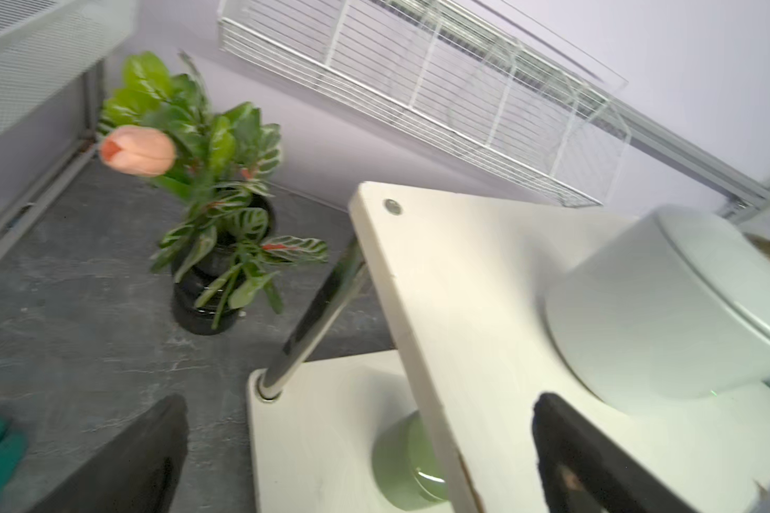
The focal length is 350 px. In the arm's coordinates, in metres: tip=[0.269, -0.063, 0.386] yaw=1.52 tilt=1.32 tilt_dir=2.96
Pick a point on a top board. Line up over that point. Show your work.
Top board: pixel (471, 286)
Going straight down, the gripper lands: below the picture
Gap right in the picture ≈ 0.084 m
Gap up in the picture ≈ 0.082 m
Picture right, in the arm's axes = (cos(yaw), sin(yaw)) = (cos(1.52), sin(1.52)) = (0.051, 0.999)
Picture up, in the arm's axes = (-sin(yaw), cos(yaw)) = (-0.999, 0.051)
Move = gap right · picture right + gap up · picture up = 0.084 · (0.051, 0.999) + 0.082 · (-0.999, 0.051) = (-0.078, 0.088) m
Target = tip + move = (0.269, -0.063) + (-0.078, 0.088) = (0.191, 0.025) m
Distance to move = √((-0.078)² + 0.088²) = 0.118 m
Lined up before moving (within 0.02 m)? 0.118 ≥ 0.02, so no
